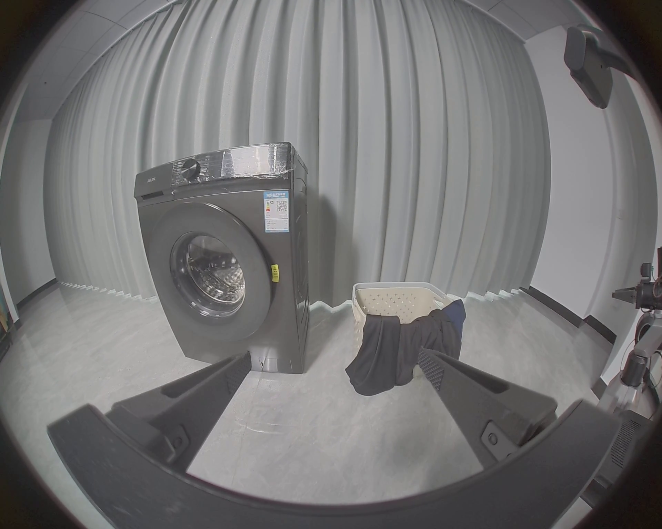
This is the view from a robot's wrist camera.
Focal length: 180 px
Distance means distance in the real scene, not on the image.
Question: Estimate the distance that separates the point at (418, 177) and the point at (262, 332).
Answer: Best guess: 45.7 inches.

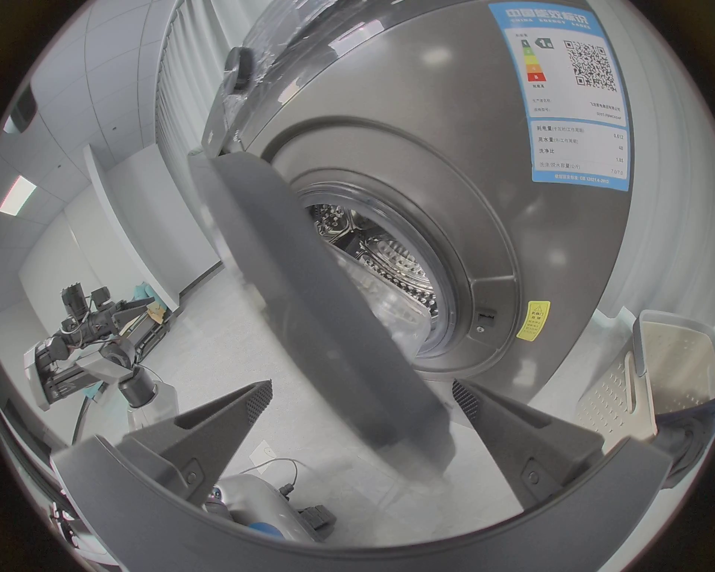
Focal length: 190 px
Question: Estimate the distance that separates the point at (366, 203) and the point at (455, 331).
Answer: Best guess: 7.0 inches.

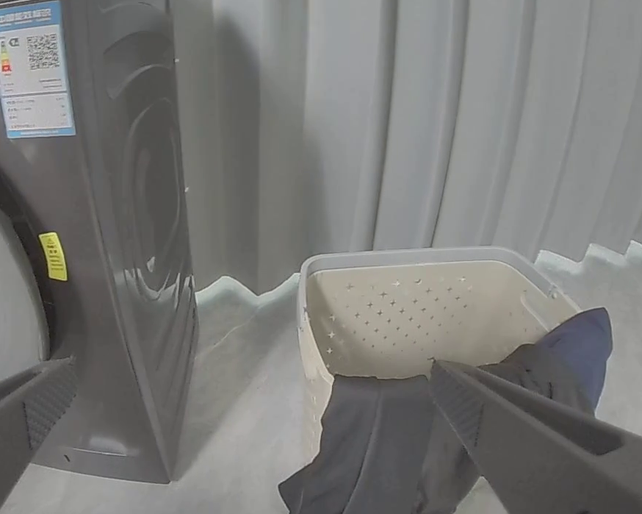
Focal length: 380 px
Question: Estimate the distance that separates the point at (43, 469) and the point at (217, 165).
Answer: Best guess: 29.2 inches.

